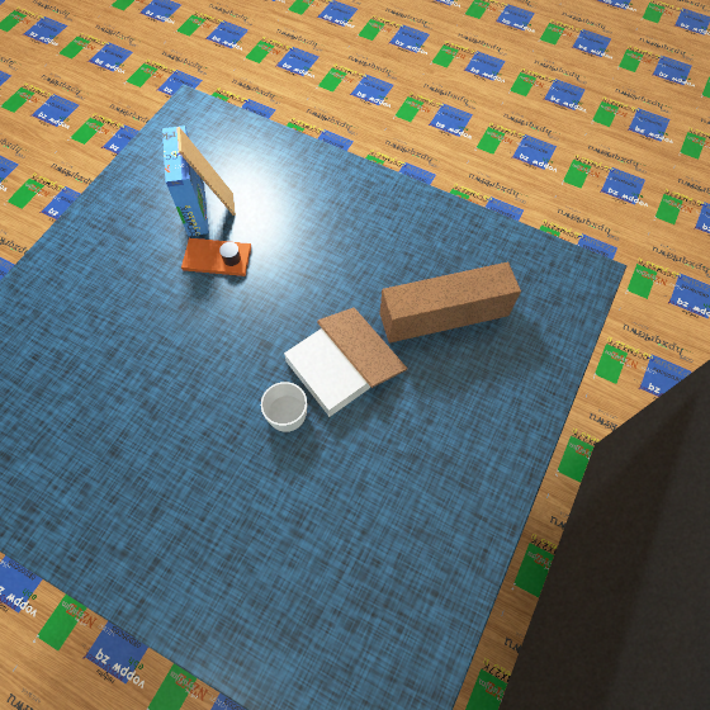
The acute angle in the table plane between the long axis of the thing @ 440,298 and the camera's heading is 75°.
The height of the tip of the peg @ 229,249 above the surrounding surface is 23 mm.
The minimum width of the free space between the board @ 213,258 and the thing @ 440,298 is 210 mm.
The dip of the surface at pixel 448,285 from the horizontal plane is 0°.
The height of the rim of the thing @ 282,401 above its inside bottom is 36 mm.
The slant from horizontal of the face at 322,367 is 0°.
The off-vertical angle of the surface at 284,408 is 90°.
